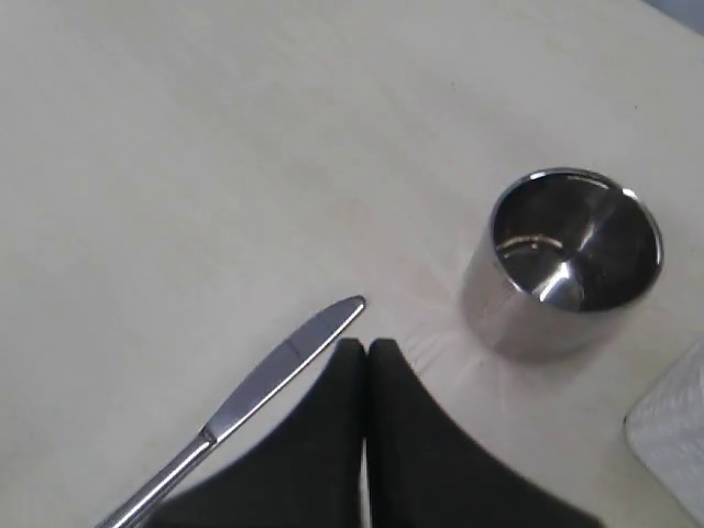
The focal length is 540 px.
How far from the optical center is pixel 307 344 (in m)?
0.276

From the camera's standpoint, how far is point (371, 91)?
350 millimetres

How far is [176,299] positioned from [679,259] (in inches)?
10.65

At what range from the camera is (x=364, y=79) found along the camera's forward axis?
0.355m

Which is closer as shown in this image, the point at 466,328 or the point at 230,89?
the point at 466,328

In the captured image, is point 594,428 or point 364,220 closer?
point 594,428

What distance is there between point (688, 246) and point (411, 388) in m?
0.271

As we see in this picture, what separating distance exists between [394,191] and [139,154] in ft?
0.512

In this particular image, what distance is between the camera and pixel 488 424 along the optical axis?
0.845 ft

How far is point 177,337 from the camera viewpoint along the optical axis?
280 millimetres

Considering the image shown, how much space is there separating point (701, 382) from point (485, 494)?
185mm

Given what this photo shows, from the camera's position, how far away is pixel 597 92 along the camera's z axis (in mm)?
347

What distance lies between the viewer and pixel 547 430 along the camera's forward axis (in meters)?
0.256

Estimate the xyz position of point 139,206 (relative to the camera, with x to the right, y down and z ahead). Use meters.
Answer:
(-0.122, -0.021, 0.314)

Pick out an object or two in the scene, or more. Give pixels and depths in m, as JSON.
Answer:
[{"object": "knife", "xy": [288, 359], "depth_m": 0.273}, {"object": "cup", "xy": [563, 259], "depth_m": 0.288}]

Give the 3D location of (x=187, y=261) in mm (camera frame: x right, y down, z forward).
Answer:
(-90, 10, 298)

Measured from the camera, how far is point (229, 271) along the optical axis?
295 millimetres

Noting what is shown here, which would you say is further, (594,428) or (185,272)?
(185,272)
